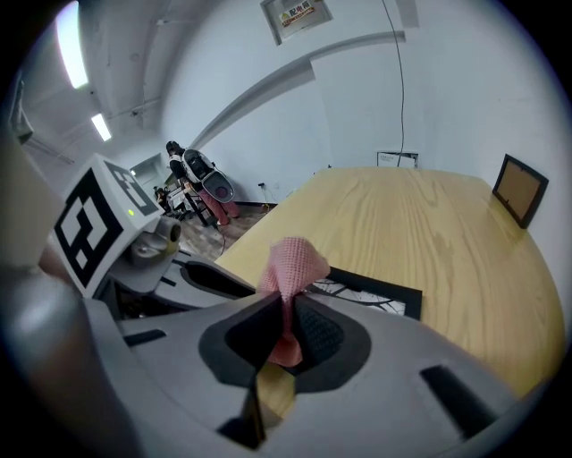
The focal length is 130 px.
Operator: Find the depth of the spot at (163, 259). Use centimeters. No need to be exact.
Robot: The camera is 10 cm from the spot at (163, 259).
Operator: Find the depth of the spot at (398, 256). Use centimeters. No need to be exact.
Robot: The camera is 14 cm from the spot at (398, 256).
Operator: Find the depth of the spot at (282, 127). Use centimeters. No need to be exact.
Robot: The camera is 117 cm from the spot at (282, 127).
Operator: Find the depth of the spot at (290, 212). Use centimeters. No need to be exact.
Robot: The camera is 31 cm from the spot at (290, 212).
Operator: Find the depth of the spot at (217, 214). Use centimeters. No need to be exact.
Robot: The camera is 203 cm from the spot at (217, 214).
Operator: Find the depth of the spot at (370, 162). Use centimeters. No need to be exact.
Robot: The camera is 85 cm from the spot at (370, 162).
